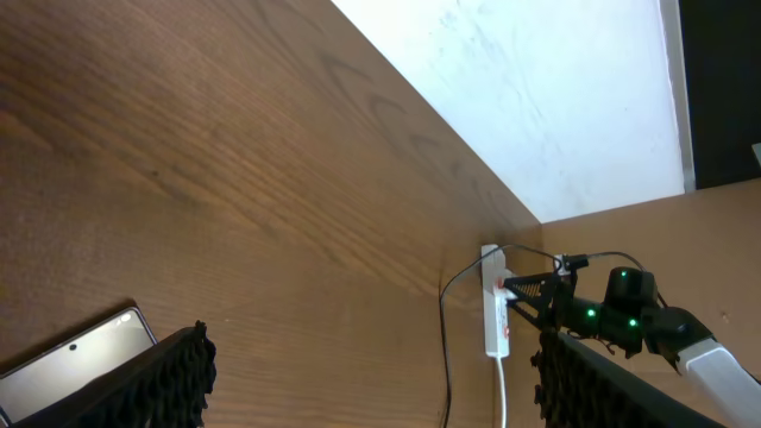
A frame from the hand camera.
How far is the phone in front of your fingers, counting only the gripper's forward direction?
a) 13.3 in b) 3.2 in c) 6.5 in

b

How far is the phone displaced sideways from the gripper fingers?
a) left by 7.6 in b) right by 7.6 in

a

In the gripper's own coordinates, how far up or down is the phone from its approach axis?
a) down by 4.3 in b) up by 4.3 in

a

